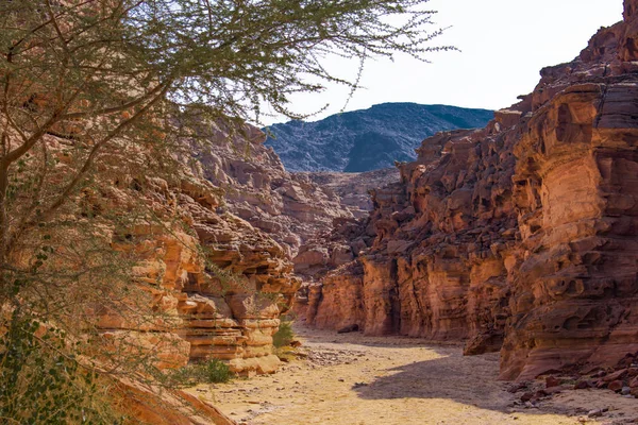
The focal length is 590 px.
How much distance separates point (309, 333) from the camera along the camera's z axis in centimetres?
4575

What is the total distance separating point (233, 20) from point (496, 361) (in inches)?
681

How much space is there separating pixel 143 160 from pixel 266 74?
174 cm

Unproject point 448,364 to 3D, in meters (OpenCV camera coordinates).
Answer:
(4.34, 5.13, 19.84)

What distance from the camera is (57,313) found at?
4.91 meters

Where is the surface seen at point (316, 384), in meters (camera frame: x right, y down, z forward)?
(-0.07, 4.55, 15.66)

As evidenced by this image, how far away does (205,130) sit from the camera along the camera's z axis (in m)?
6.14

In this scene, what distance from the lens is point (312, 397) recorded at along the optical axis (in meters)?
13.2

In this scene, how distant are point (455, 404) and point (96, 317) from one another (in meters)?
8.38

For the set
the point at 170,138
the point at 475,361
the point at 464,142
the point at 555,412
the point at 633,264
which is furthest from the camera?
the point at 464,142

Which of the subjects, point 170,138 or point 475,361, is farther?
point 475,361

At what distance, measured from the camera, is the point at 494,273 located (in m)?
32.0

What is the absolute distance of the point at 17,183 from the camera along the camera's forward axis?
19.6 ft

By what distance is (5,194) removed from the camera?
4.90m

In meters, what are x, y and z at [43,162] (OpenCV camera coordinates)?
(-2.80, -0.51, 6.00)

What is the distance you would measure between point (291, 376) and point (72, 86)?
527 inches

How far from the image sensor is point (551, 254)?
15891 millimetres

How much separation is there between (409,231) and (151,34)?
42.4m

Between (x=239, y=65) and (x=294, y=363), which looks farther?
(x=294, y=363)

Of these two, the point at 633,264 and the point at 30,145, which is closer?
the point at 30,145

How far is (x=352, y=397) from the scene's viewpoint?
1327 cm

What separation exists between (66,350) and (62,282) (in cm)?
60

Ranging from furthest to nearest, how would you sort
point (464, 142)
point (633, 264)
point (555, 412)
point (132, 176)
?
point (464, 142)
point (633, 264)
point (555, 412)
point (132, 176)
